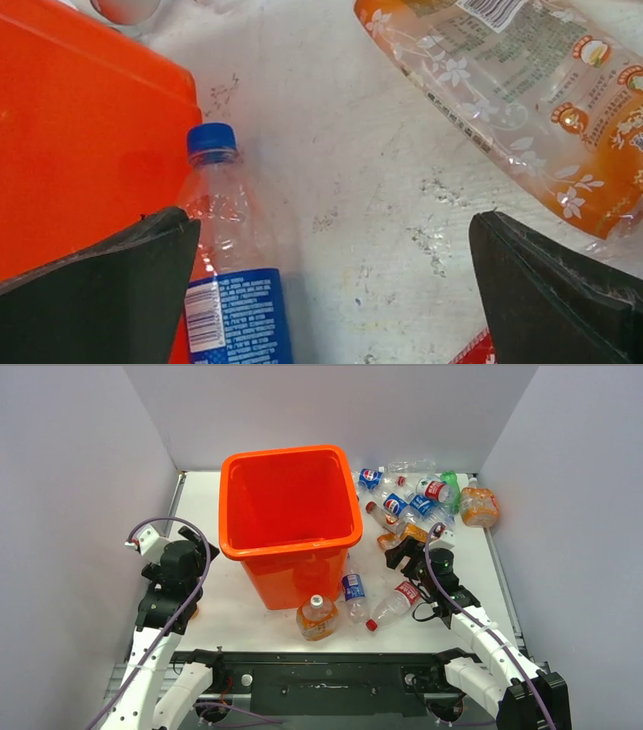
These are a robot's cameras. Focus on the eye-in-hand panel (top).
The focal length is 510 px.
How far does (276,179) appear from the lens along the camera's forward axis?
0.330 meters

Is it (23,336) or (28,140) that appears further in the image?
(28,140)

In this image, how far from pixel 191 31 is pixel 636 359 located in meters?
0.384

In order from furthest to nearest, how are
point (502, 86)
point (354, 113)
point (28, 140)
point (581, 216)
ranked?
point (354, 113), point (28, 140), point (502, 86), point (581, 216)

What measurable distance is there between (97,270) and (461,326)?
20.4 centimetres

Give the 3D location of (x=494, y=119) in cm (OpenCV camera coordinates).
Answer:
(7.7, -2.8, 21.9)

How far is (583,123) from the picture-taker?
20.1 centimetres

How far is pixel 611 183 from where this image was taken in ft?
0.612

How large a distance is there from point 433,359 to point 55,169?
8.45 inches

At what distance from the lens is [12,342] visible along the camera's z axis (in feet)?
0.228

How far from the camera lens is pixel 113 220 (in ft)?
0.926

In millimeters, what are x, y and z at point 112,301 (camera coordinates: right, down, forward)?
(-40, 23, 99)

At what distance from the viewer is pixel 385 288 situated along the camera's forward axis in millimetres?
281

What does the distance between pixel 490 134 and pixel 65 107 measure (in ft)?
0.714

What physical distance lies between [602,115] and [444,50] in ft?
0.261

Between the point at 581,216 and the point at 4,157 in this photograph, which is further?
the point at 4,157

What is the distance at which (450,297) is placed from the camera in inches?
10.30

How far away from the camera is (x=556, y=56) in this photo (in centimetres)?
21.4

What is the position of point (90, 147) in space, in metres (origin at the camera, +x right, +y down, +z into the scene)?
(-0.126, -0.019, 0.280)

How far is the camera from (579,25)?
0.209 metres

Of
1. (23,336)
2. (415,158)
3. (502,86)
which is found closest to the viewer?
(23,336)

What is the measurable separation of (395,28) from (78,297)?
20.4 centimetres

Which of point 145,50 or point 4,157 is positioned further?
point 145,50
